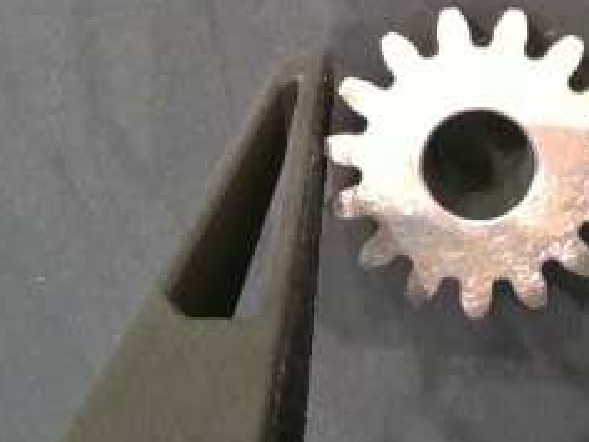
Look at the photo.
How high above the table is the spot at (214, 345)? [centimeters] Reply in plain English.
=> It's 6.1 cm up.
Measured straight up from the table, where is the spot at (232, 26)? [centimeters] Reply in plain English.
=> It's 0.0 cm up.
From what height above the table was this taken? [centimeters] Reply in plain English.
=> The camera is at 12.9 cm.
